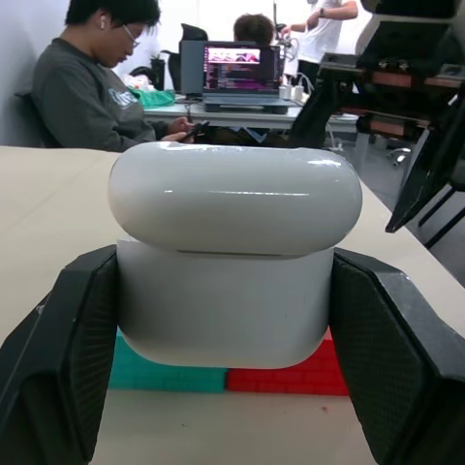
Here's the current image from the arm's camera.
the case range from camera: 0.081 m
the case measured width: 0.050 m
